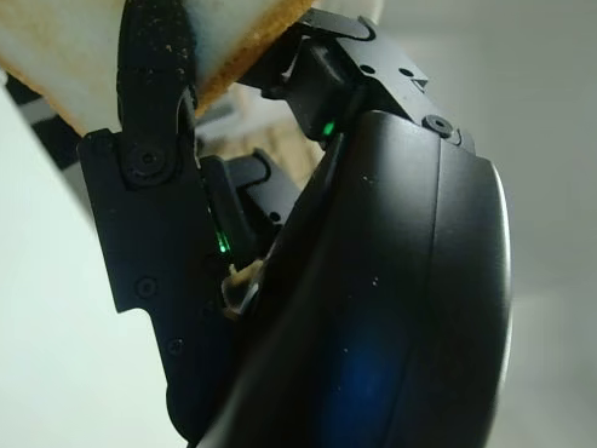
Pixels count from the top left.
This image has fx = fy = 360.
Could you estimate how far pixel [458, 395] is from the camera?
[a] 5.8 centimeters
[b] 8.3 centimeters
a
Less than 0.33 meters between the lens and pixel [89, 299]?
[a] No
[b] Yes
a
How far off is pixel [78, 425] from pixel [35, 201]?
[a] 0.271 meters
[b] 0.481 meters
a
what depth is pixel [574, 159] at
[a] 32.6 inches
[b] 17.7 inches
a
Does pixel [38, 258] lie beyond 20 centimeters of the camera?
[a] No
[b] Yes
b
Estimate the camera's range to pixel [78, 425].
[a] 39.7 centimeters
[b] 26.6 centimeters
a
